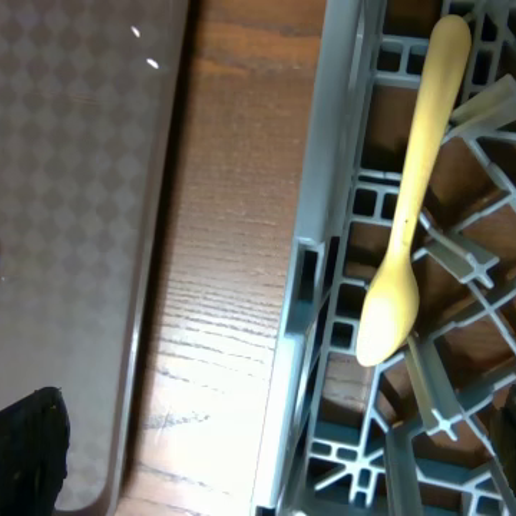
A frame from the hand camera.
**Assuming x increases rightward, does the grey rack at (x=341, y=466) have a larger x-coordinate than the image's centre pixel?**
yes

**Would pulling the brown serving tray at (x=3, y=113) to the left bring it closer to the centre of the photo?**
no

